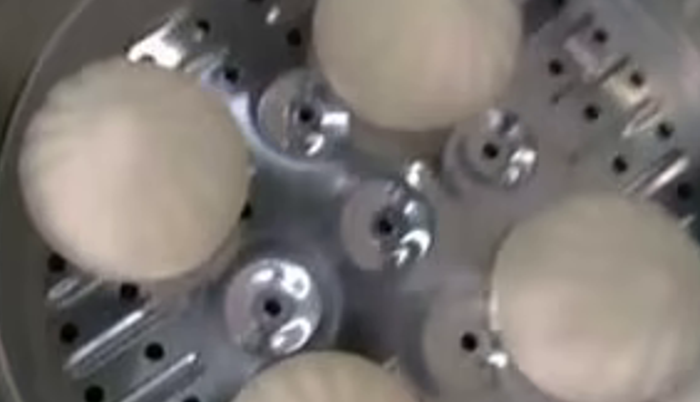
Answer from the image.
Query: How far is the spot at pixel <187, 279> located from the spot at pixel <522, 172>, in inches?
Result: Estimated: 5.2 inches.
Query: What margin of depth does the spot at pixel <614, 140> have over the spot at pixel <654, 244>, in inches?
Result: 2.3 inches behind.
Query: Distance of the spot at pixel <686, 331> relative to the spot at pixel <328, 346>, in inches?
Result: Best guess: 4.7 inches.
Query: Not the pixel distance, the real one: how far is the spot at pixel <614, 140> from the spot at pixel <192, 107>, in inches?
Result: Best guess: 6.4 inches.
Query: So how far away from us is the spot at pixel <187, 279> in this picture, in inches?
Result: Estimated at 11.3 inches.
